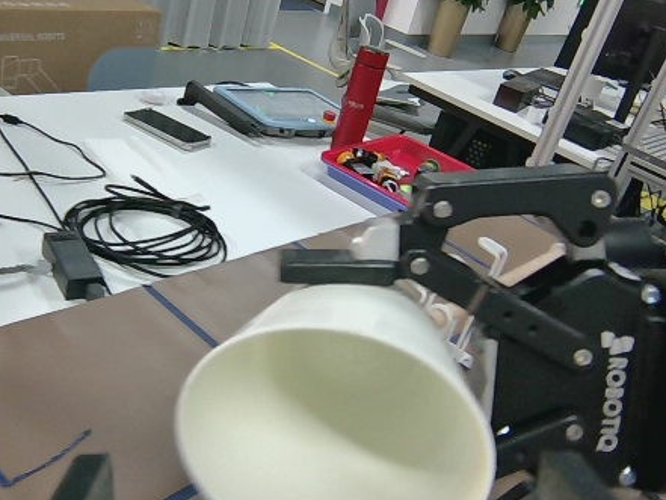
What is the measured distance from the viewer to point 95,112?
4.250 feet

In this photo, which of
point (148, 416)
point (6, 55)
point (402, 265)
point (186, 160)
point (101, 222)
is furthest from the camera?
point (6, 55)

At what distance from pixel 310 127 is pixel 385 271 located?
49.33 inches

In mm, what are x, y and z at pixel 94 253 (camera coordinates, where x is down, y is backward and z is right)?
(4, -888, -309)

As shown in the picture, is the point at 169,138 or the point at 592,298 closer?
the point at 592,298

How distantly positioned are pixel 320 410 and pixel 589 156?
1802 mm

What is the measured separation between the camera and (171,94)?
4.884ft

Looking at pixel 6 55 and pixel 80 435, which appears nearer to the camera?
pixel 80 435

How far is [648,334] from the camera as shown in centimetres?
24.1

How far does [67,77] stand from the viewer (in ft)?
9.60

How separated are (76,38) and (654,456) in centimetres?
304.1

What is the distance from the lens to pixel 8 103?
1.22 metres

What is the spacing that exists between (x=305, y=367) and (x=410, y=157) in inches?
49.92

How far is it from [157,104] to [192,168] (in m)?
0.29

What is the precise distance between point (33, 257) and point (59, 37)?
7.484ft

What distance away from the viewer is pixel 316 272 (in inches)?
9.43

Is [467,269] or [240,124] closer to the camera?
[467,269]

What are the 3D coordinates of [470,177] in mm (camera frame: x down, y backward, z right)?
(-25, -242, 47)

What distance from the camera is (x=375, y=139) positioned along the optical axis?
148.2 cm

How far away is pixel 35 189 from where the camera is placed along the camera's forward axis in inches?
39.12

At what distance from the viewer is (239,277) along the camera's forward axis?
80.8 centimetres

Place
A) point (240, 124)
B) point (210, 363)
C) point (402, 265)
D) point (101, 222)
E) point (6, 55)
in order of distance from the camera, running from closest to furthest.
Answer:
point (210, 363) < point (402, 265) < point (101, 222) < point (240, 124) < point (6, 55)

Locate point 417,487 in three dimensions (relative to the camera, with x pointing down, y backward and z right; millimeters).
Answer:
(75, -229, 27)
